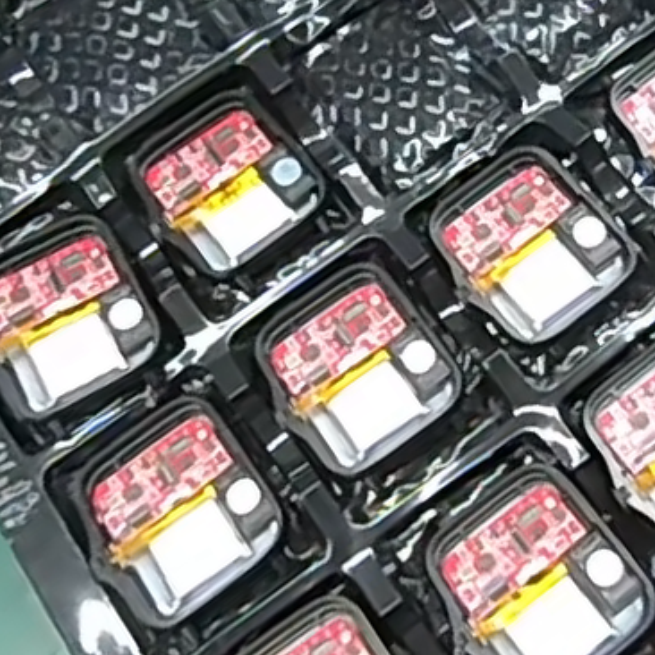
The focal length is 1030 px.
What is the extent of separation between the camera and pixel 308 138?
259mm

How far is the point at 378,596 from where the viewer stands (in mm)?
222

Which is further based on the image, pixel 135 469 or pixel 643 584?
pixel 135 469

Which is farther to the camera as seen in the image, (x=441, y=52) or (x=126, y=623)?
(x=441, y=52)

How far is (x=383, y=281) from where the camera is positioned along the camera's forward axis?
0.24 meters

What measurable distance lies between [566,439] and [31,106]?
0.522ft

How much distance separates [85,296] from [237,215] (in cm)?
4.0

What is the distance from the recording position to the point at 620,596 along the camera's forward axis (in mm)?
214

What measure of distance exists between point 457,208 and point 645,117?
0.05 metres

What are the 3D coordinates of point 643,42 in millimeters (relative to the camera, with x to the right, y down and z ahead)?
(79, -71, 245)

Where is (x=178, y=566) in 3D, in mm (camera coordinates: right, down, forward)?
(-31, 51, 235)

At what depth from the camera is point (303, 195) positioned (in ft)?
0.81

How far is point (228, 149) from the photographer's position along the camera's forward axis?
25.7 cm

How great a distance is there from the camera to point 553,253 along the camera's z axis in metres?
0.24

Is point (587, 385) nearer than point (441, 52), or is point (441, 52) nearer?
point (587, 385)

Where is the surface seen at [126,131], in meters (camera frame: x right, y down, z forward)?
(-0.049, -0.049, 0.259)

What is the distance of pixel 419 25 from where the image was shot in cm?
26.1

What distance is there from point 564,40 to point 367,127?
0.06m

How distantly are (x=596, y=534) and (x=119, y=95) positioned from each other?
0.16 m

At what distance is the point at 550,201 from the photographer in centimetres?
24.0

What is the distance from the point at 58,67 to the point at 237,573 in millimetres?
137
